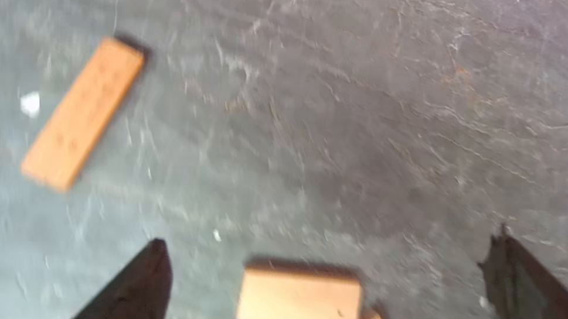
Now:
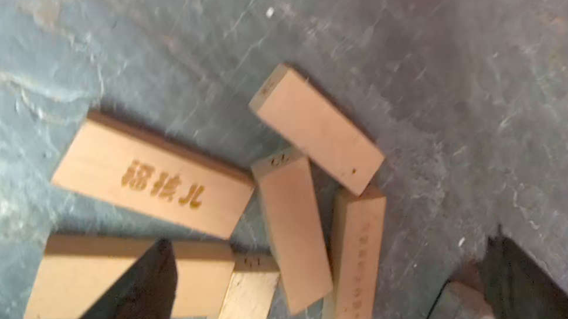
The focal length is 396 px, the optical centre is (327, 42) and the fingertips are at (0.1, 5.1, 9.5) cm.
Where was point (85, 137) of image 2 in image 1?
out of view
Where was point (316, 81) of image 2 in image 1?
[277, 260]
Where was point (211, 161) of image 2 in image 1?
out of view
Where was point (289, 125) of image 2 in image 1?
[266, 314]
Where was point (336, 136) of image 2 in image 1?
[309, 297]
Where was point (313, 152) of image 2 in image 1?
out of view
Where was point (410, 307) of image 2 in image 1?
out of view
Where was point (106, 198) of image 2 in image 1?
out of view
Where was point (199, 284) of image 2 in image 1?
out of view
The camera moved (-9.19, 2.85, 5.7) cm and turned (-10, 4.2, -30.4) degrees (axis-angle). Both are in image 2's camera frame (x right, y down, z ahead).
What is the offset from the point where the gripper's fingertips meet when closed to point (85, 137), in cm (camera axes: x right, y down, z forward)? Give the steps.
In image 1: out of view, so can't triangulate
Estimated depth ≈ 14.5 cm
Right of the camera ≈ -8.9 cm
Down from the camera ≈ 3.3 cm
From the fingertips = (right, down, depth) − fingertips = (-8.9, 3.3, 14.5) − (0.1, 5.1, 9.5) = (-9.0, -1.8, 5.0) cm
Between the fingers? no
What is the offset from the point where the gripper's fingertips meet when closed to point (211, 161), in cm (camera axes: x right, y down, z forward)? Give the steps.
In image 1: out of view, so can't triangulate
Estimated depth ≈ 17.6 cm
Right of the camera ≈ -5.1 cm
Down from the camera ≈ 5.0 cm
From the fingertips = (right, down, depth) − fingertips = (-5.1, 5.0, 17.6) − (0.1, 5.1, 9.5) = (-5.2, -0.1, 8.1) cm
Between the fingers? no
